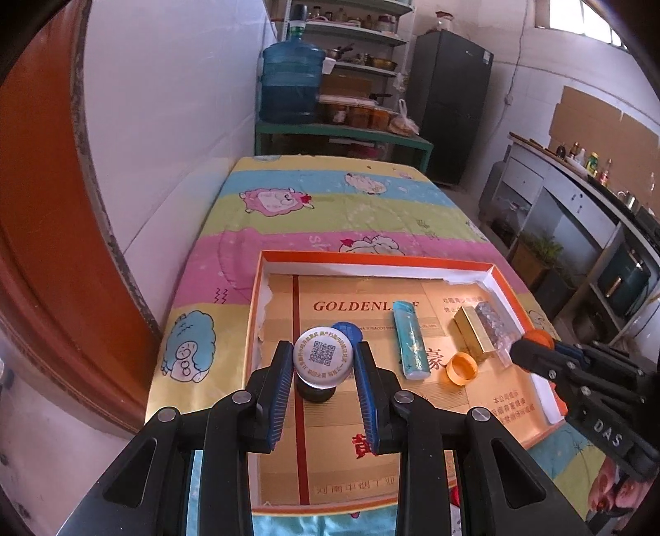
Between the silver QR-printed cap at (323, 358) and point (371, 149), how far is it, in centimeters? Round it. Answer: 181 cm
Quick one: how much further out is point (380, 357) than the silver QR-printed cap at (323, 358), in centimeters? Round it. Answer: 10 cm
depth of point (371, 149)
Give it in centimeters. Round it. Answer: 160 cm
